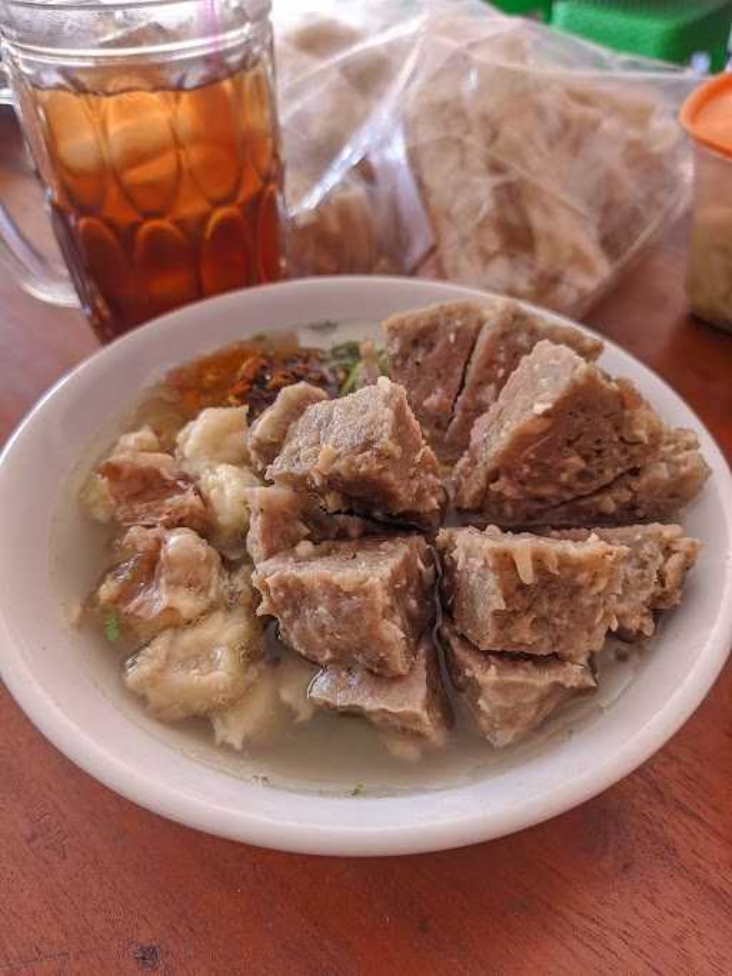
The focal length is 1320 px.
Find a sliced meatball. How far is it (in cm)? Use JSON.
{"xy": [511, 688], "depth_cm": 31.6}
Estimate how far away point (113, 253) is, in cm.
44.0
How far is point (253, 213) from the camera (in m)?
0.451
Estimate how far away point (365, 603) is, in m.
0.313
